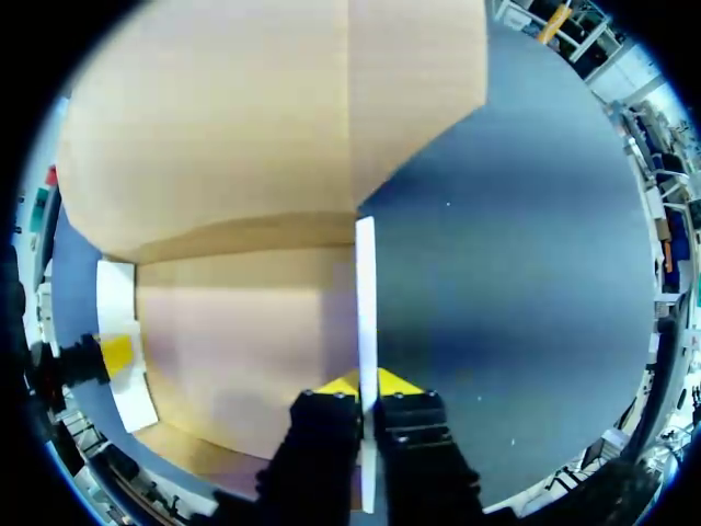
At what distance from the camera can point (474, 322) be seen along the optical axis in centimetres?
11.9

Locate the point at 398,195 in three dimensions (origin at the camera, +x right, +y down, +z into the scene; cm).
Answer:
(1.8, -4.8, 12.1)

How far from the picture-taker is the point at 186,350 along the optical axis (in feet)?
0.37

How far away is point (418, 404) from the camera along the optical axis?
7.0 cm

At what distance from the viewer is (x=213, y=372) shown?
0.369 feet

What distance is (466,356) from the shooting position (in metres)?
0.12

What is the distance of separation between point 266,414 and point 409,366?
0.294 feet

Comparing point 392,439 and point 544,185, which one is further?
point 544,185

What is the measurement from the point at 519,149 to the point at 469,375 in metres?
0.17

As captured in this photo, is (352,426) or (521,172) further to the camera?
(521,172)

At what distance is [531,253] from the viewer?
12.2 cm

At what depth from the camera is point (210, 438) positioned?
0.363 feet

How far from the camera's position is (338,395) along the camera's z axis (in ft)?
0.24

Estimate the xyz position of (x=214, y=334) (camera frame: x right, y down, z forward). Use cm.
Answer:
(-9.2, 3.2, 11.3)

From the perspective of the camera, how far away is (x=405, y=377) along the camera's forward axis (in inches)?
4.60

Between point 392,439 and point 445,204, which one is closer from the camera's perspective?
point 392,439

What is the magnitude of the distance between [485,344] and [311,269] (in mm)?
108

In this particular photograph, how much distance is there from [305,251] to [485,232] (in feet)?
0.34

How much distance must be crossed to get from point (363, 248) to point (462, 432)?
5.27 inches

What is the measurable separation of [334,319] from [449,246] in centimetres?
7.4

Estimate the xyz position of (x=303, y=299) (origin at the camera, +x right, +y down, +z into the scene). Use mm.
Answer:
(-32, 9, 115)
